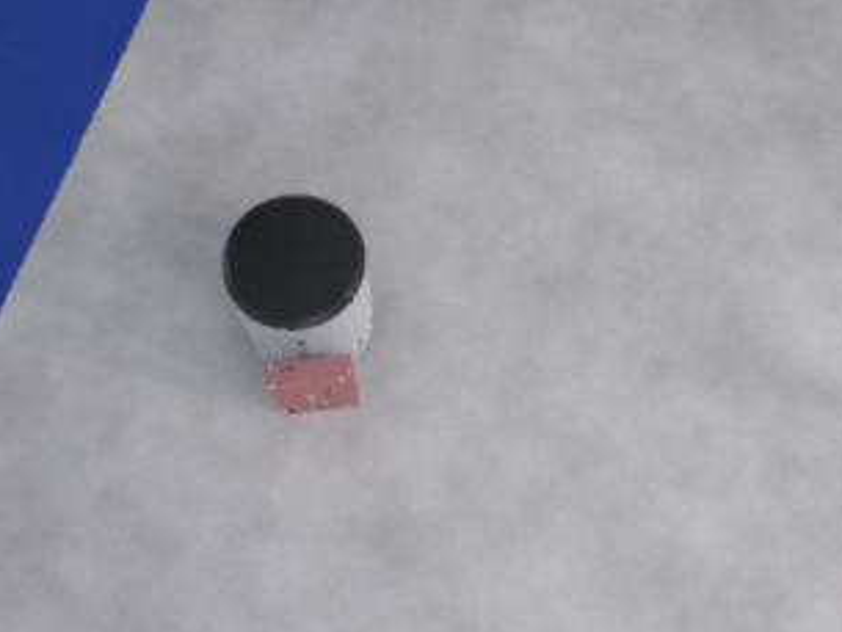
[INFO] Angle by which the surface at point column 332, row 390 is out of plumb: 1 degree
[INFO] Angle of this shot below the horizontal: 73 degrees
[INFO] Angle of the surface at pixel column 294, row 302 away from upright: 90 degrees
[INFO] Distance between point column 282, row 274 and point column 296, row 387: 2.6 in
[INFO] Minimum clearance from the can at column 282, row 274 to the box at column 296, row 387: 0.2 in
